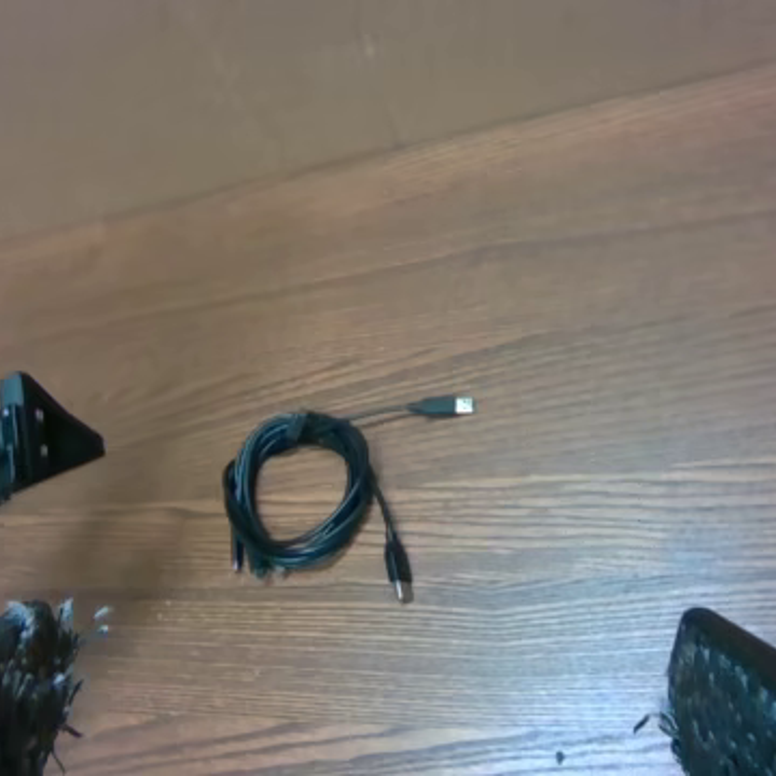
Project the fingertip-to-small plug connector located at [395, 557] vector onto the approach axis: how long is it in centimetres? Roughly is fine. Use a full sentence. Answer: Moving straight along its axis, the tool tip reaches the level of the small plug connector located at [395, 557] after 32cm.
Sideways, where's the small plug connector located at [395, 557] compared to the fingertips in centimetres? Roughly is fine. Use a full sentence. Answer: Compared with the fingertips, the small plug connector located at [395, 557] sits off to the side by 1cm to the right.
